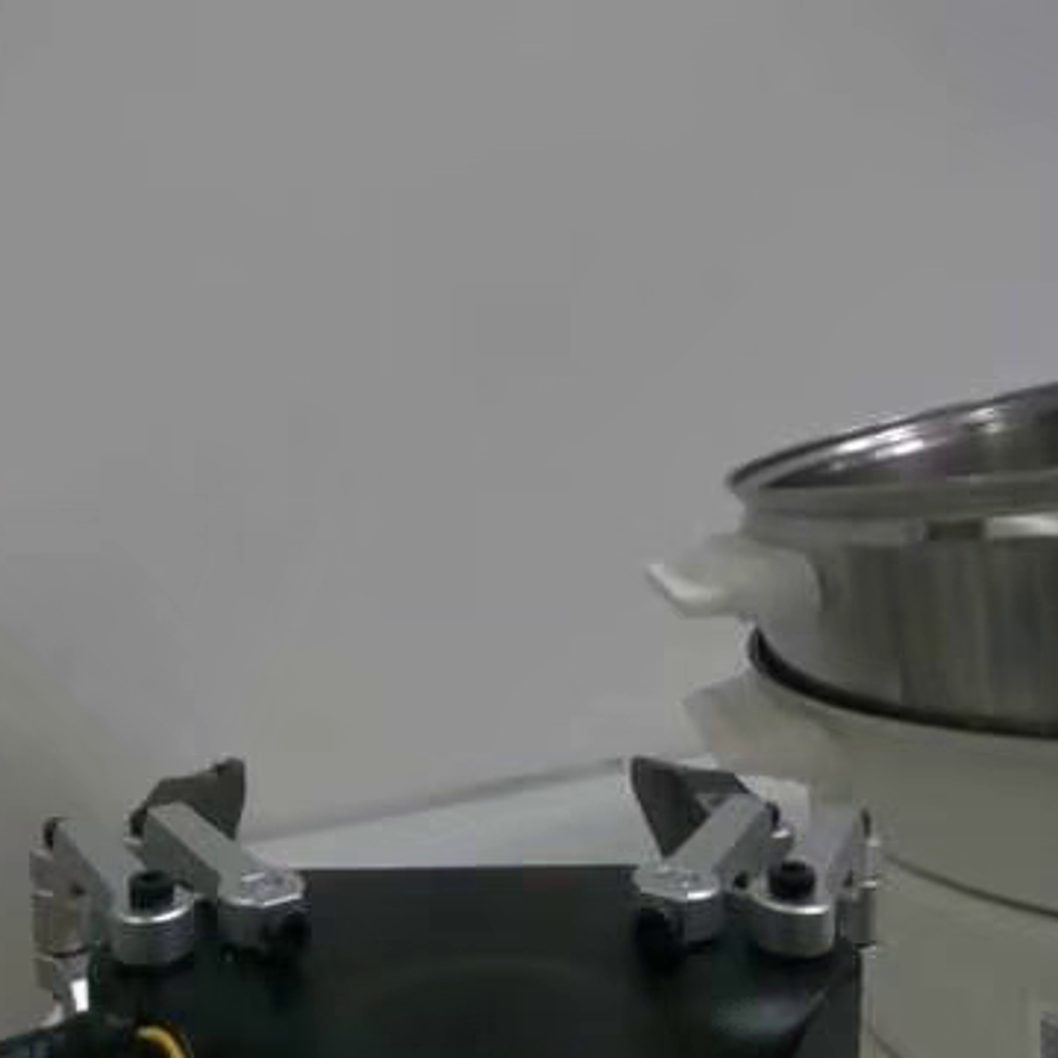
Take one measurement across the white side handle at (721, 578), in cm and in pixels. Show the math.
Physical size ≈ 6.1 cm
Opposite edges: (650, 578), (815, 578)
Size in the image = 815 - 650 = 165 px
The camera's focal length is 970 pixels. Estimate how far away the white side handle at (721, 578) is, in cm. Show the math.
Distance = focal length × physical size / size in the image = 970 × 6.1 / 165 = 35.9 cm
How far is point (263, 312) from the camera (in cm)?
69.1
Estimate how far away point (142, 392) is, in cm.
70.5
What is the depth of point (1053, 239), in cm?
63.2
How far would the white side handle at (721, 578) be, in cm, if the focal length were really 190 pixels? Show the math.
Distance = focal length × physical size / size in the image = 190 × 6.1 / 165 = 7.0 cm
